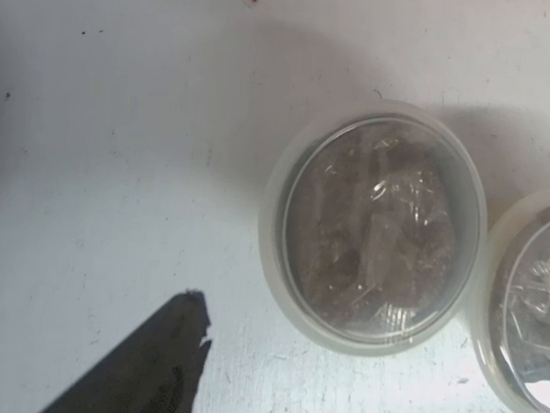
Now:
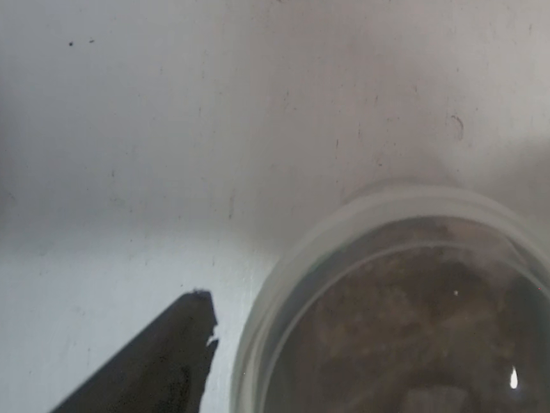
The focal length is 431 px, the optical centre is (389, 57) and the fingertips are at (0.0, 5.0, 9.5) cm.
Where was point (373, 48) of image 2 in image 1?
[317, 42]
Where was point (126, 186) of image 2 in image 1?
[124, 142]
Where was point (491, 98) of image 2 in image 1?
[400, 77]
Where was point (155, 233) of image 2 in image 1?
[147, 178]
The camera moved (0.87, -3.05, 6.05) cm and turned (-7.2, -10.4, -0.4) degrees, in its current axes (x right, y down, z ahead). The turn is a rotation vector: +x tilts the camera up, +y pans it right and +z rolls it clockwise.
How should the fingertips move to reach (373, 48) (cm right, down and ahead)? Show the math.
Same point in image 1: (317, 42)
Lens distortion: small
Corrected for the turn = (317, 42) rotated by (7.2, 10.4, 0.4) degrees = (396, -13)
Parallax in y = -13 - 48 = -61 px
Pixels from centre = -13 - 57 = -70 px
Depth = (focal length × move down - pixels from centre × move ahead) / parallax = (431 × (-3.05) - (-70) × 6.05) / (-61) = (-1314.55 - (-423.5)) / (-61) = -891.05 / (-61) = 14.6 cm
Right of the camera = (x - centre x) × depth / focal length = (373 - 389) × 14.6 / 431 = -0.5 cm
Down from the camera = (y - centre y) × depth / focal length = (48 - 57) × 14.6 / 431 = -0.3 cm
From the fingertips = (right, down, depth) - fingertips = (-0.5, -0.3, 14.6) - (0.0, 5.0, 9.5) = (-0.5, -5.3, 5.1) cm
Would the fingertips close on that exact spot? no
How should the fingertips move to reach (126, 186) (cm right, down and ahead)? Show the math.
Same point in image 1: (124, 142)
Lens distortion: small
Corrected for the turn = (124, 142) rotated by (7.2, 10.4, 0.4) degrees = (225, 80)
Parallax in y = 80 - 186 = -106 px
Pixels from centre = 80 - 57 = 23 px
Depth = (focal length × move down - pixels from centre × move ahead) / parallax = (431 × (-3.05) - 23 × 6.05) / (-106) = (-1314.55 - 139.15) / (-106) = -1453.7 / (-106) = 13.7 cm
Right of the camera ≈ -8.4 cm
Down from the camera ≈ 3.9 cm
From the fingertips = (right, down, depth) - fingertips = (-8.4, 3.9, 13.7) - (0.0, 5.0, 9.5) = (-8.4, -1.1, 4.2) cm
Would the fingertips close on that exact spot? no
